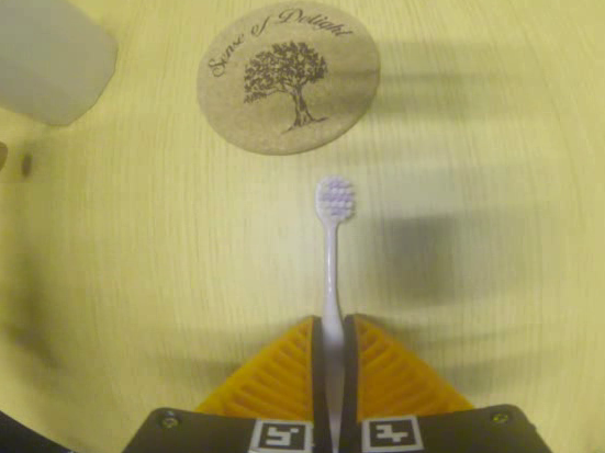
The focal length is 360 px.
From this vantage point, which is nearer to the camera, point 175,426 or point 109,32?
point 175,426

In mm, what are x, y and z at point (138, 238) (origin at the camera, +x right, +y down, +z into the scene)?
(-89, 10, 176)

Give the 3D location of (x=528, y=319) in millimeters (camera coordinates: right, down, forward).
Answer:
(107, 55, 140)

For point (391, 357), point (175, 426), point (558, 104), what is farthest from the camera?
point (558, 104)

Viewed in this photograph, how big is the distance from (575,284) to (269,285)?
0.152 metres

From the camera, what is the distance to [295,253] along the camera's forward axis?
6.31 inches

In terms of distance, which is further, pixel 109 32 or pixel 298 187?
pixel 109 32

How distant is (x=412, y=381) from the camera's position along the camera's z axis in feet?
0.328

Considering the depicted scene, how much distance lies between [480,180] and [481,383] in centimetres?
11.5

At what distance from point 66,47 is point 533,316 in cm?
29.0

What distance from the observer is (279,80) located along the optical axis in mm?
158

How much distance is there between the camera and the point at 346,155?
0.157 meters

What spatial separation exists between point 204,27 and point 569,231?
0.239 meters

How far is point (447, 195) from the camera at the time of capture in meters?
0.148

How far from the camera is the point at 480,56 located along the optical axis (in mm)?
144

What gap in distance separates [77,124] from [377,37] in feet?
0.643

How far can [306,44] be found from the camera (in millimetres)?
155

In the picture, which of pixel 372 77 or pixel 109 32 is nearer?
pixel 372 77

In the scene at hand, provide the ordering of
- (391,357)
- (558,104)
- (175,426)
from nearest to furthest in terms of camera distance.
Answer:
(175,426)
(391,357)
(558,104)

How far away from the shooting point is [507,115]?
0.467ft

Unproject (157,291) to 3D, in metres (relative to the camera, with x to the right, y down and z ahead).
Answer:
(-0.077, 0.041, 0.174)

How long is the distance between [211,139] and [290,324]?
0.359ft

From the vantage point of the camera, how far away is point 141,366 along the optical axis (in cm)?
17.7
